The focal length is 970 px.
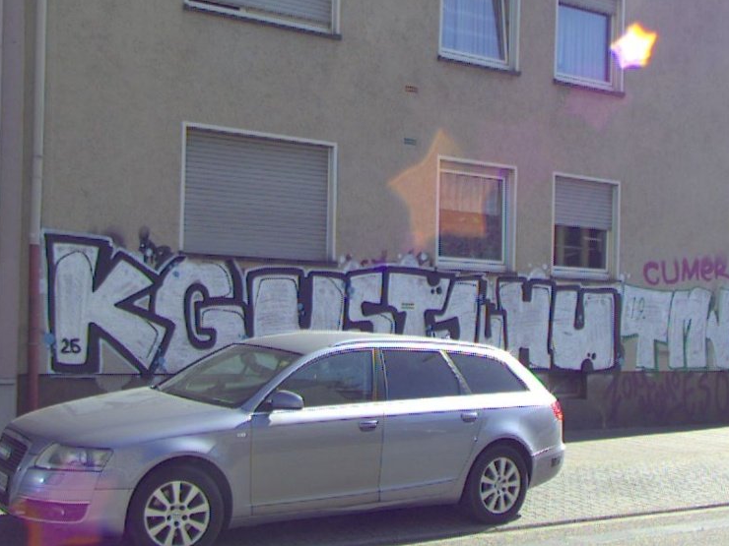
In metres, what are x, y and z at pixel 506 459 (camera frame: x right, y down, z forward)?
(1.15, 1.47, 7.95)

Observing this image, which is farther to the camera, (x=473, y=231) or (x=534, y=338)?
(x=473, y=231)

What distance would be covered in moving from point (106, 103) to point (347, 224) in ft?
11.1

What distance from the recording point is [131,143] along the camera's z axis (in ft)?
35.5

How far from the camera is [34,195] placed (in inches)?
400

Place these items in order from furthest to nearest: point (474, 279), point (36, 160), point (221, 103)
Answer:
point (474, 279)
point (221, 103)
point (36, 160)

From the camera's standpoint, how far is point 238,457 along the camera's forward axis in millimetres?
6556

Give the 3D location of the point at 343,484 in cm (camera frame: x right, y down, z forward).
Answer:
(-16, 149, 703)

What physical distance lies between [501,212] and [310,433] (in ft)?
25.5

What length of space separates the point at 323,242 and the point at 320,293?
639 millimetres

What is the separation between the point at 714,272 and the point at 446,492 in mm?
10204

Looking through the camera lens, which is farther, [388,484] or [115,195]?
[115,195]

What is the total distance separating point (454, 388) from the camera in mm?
7745

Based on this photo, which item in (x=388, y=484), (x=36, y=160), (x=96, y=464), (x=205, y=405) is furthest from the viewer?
(x=36, y=160)

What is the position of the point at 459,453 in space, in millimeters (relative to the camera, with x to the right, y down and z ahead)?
(744, 1384, 7736)

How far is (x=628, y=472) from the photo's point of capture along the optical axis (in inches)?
404

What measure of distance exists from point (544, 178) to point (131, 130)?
629 cm

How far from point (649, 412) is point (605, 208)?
3.20 metres

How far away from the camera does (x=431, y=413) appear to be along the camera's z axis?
7.51m

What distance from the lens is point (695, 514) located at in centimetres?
827

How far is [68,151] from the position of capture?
10.4 meters

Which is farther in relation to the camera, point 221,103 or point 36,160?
point 221,103

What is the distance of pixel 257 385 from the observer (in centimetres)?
677
